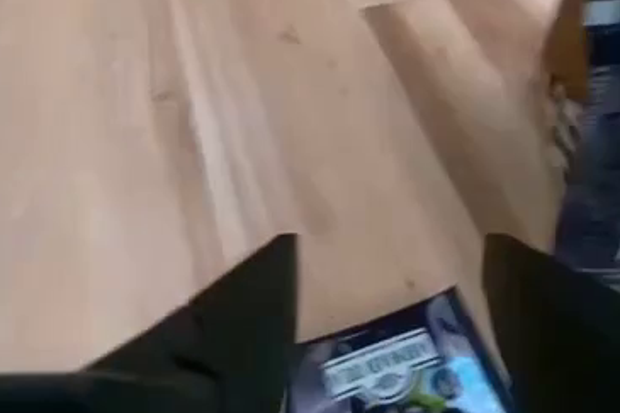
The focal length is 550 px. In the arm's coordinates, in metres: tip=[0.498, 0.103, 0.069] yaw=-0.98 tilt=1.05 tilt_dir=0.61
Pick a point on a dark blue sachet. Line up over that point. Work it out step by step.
Dark blue sachet: pixel (400, 401)
Where the gripper would land: (396, 368)
Error right in the image: about 0.001 m
Error up in the image: about -0.009 m
Image right, in the arm's axes = (cos(yaw), sin(yaw)) = (cos(-0.98), sin(-0.98)) = (0.557, -0.830)
Image up, in the arm's axes = (-sin(yaw), cos(yaw)) = (0.830, 0.557)
Move = error right * image right + error up * image up = 0.001 * (0.557, -0.830) + (-0.009) * (0.830, 0.557) = (-0.007, -0.006) m
Goal = tip + move = (0.498, 0.103) + (-0.007, -0.006) = (0.491, 0.097) m
Length of the move = sqrt((-0.007)^2 + (-0.006)^2) = 0.009 m
Already lined up (within 0.02 m)? 0.009 < 0.02, so yes
